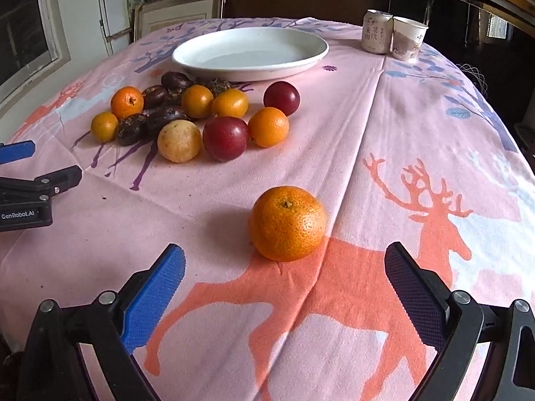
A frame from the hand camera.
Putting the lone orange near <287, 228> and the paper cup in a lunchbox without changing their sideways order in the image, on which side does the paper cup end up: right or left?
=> right
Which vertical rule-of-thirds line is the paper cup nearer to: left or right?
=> right
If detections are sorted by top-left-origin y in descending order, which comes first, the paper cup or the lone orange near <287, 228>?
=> the lone orange
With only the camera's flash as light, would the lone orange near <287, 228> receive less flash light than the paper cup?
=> no
